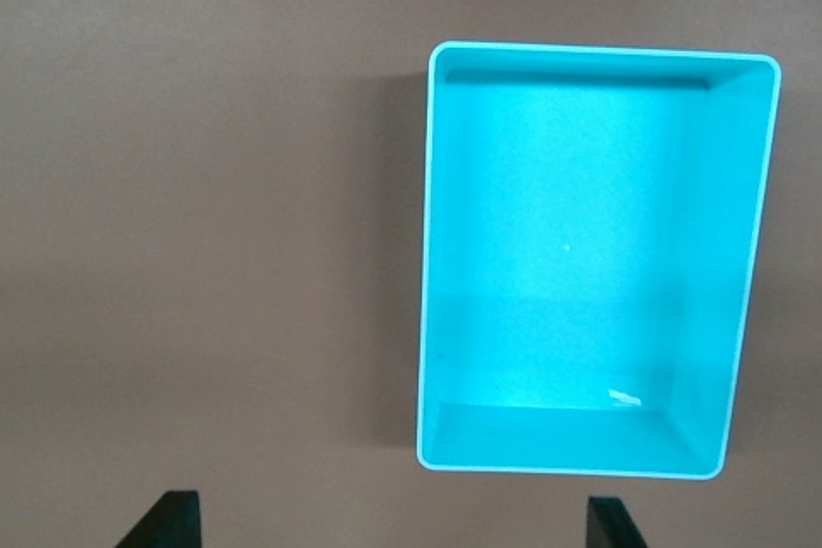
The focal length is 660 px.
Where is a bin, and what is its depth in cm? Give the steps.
Pixel: (584, 257)
Opposite edges: (424, 255), (752, 266)
Size in pixels = sqrt((752 - 424)^2 + (266 - 255)^2) = 328 px
Physical size: about 26.7 cm
Depth = focal length * physical size / size in pixels = 660 * 26.7 / 328 = 53.7 cm
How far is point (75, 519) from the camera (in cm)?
65.1
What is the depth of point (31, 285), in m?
0.600
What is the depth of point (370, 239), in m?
0.588
